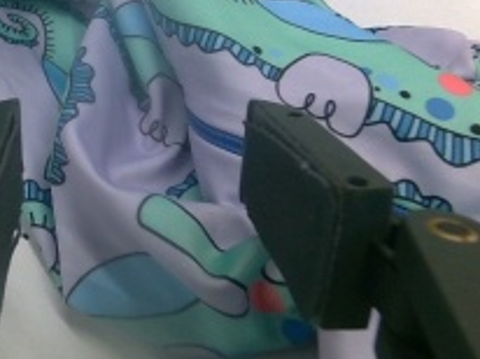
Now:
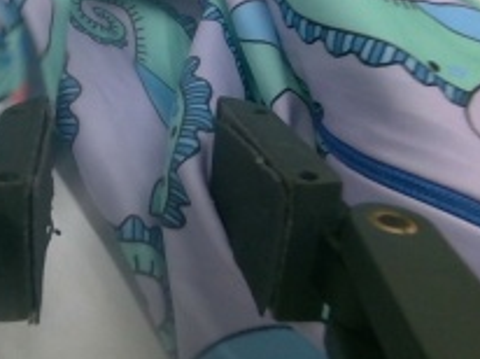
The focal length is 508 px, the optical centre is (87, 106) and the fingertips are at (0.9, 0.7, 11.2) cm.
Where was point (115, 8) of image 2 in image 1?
[29, 14]
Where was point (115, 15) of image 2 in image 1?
[29, 20]
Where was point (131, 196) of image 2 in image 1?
[29, 165]
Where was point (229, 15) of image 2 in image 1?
[114, 14]
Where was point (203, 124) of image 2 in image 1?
[83, 98]
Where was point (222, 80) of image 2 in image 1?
[106, 66]
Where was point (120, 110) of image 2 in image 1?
[25, 95]
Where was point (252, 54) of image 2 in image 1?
[132, 47]
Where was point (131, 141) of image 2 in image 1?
[31, 119]
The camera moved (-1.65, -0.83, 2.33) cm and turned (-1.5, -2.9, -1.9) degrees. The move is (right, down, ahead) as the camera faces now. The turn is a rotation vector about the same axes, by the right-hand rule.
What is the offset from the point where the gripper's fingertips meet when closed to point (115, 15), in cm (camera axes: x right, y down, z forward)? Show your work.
Same point in image 1: (29, 20)
Lens distortion: small
Corrected for the turn = (29, 20) rotated by (1.5, 2.9, 1.9) degrees = (58, 5)
Disparity in x = 58 - 115 = -57 px
Pixels from centre = 58 - 87 = -29 px
Depth = (focal length * move right - pixels from centre * move ahead) / disparity = (508 * (-1.65) - (-29) * 2.33) / (-57) = (-838.2 - (-67.57)) / (-57) = -770.63 / (-57) = 13.5 cm
Right of the camera = (x - centre x) * depth / focal length = (115 - 87) * 13.5 / 508 = 0.7 cm
Down from the camera = (y - centre y) * depth / focal length = (15 - 106) * 13.5 / 508 = -2.4 cm
Offset = (right, down, depth) - fingertips = (0.7, -2.4, 13.5) - (0.9, 0.7, 11.2) = (-0.2, -3.1, 2.3) cm
Between the fingers? no
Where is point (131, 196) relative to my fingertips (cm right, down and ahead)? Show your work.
Same point in image 1: (29, 165)
Lens distortion: small
Corrected for the turn = (29, 165) rotated by (1.5, 2.9, 1.9) degrees = (53, 150)
Disparity in x = 53 - 131 = -78 px
Pixels from centre = 53 - 87 = -34 px
Depth = (focal length * move right - pixels from centre * move ahead) / disparity = (508 * (-1.65) - (-34) * 2.33) / (-78) = (-838.2 - (-79.22)) / (-78) = -758.98 / (-78) = 9.7 cm
Right of the camera = (x - centre x) * depth / focal length = (131 - 87) * 9.7 / 508 = 0.8 cm
Down from the camera = (y - centre y) * depth / focal length = (196 - 106) * 9.7 / 508 = 1.7 cm
Offset = (right, down, depth) - fingertips = (0.8, 1.7, 9.7) - (0.9, 0.7, 11.2) = (-0.1, 1.0, -1.5) cm
Between the fingers? yes
